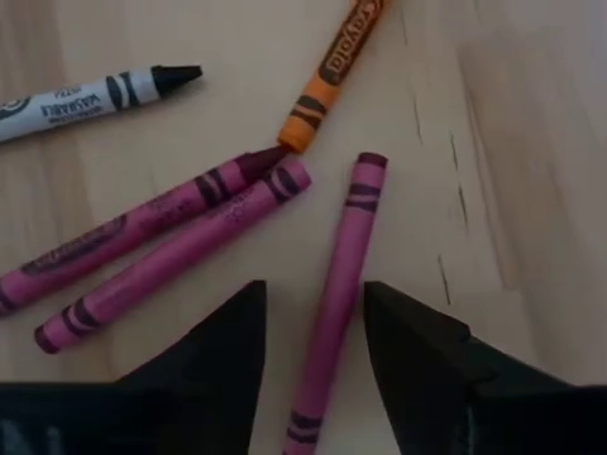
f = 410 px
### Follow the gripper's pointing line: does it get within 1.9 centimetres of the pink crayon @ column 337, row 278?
Yes.

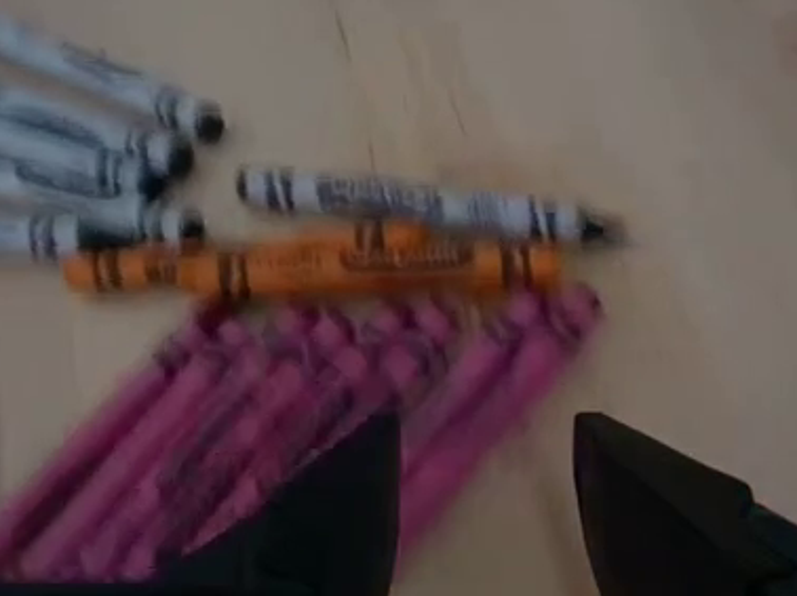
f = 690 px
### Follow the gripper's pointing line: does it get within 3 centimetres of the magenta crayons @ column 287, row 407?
No.

